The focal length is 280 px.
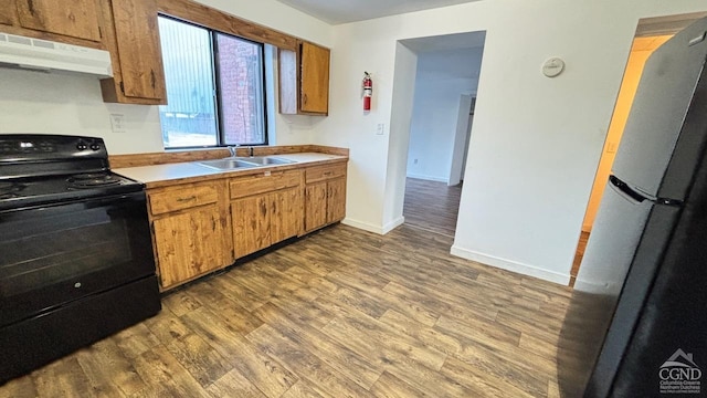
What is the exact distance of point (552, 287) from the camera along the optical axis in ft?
7.88

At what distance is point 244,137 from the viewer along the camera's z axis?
10.3 feet

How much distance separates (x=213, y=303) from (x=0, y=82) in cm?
179

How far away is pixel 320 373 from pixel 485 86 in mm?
2536

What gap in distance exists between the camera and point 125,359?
1.52 metres

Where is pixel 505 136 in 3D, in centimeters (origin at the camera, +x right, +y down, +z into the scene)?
(133, -55, 248)

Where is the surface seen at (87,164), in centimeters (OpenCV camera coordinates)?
(-171, -22, 182)

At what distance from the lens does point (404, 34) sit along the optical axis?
2809mm

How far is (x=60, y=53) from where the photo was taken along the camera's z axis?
152 centimetres

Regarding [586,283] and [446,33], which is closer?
[586,283]

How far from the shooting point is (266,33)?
2.72 meters

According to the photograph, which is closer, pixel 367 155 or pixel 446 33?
pixel 446 33

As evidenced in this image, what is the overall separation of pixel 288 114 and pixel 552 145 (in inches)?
105

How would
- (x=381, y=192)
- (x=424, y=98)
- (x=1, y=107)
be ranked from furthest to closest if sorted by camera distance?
(x=424, y=98) > (x=381, y=192) > (x=1, y=107)

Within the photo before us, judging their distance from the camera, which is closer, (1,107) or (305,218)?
(1,107)

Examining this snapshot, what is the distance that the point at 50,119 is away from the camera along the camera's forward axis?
179 centimetres

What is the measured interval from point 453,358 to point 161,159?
2.59 meters

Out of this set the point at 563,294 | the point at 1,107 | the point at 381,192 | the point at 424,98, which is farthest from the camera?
the point at 424,98

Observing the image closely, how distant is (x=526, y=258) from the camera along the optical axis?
2588 mm

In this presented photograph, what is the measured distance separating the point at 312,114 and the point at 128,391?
9.63 ft

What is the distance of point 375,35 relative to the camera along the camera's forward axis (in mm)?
2998

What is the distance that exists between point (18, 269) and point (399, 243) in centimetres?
278

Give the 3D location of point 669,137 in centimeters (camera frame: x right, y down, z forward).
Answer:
(95, -18, 85)
